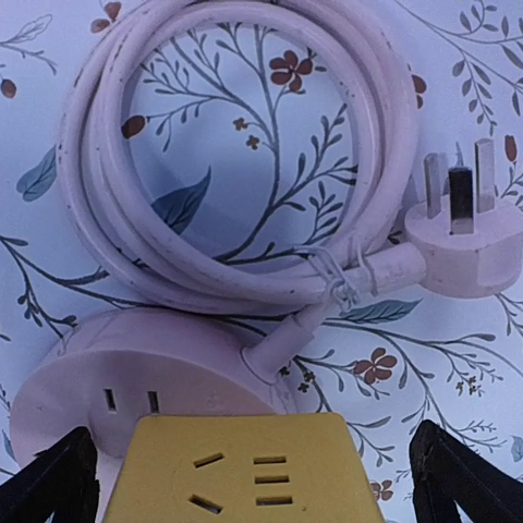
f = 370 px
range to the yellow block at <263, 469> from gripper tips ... 0.020 meters
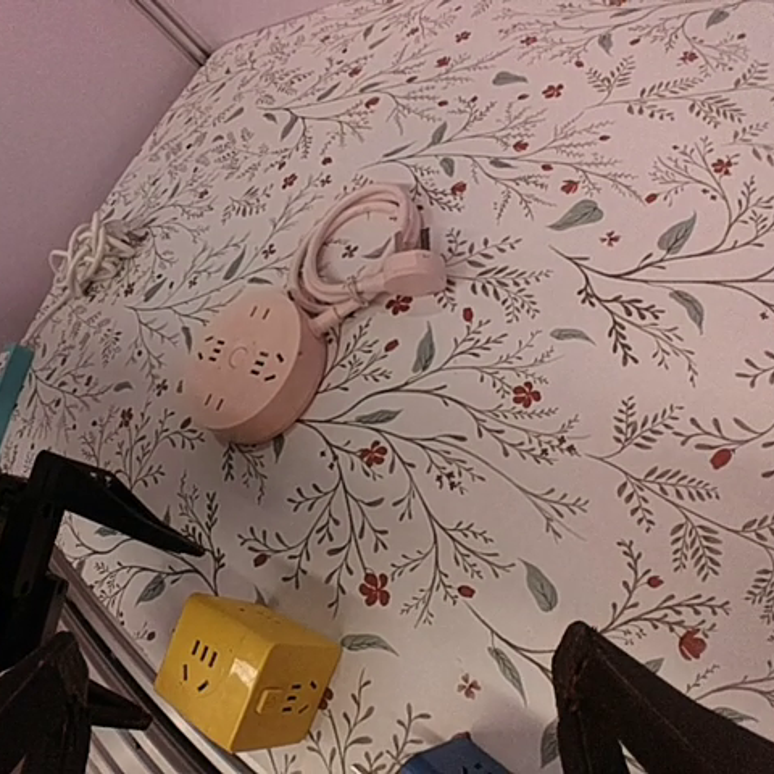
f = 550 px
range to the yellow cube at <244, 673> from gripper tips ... 0.145 meters
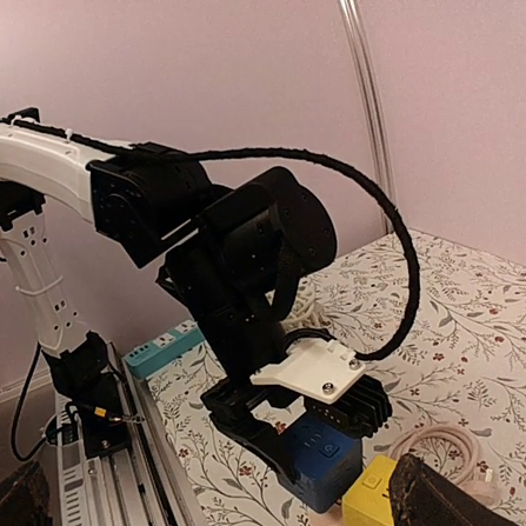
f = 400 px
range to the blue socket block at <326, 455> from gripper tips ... 0.229 meters
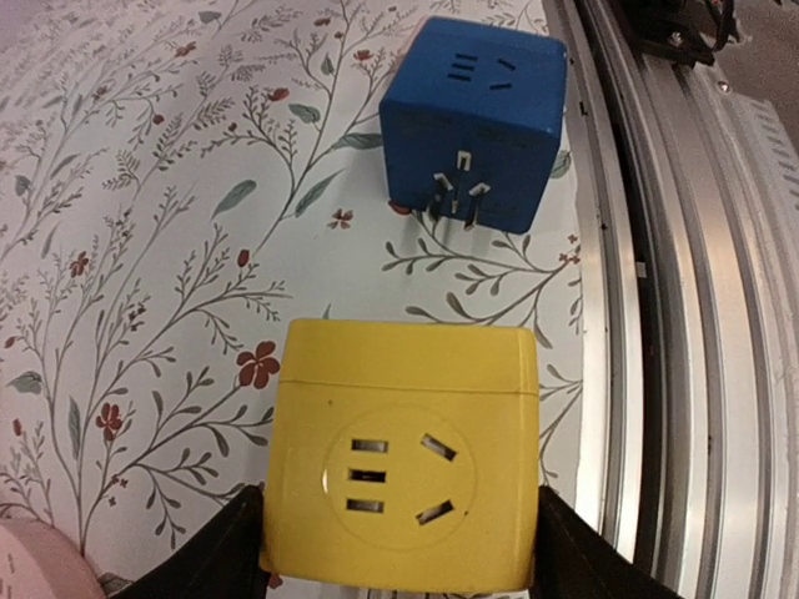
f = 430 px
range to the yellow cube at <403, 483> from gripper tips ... 0.020 meters
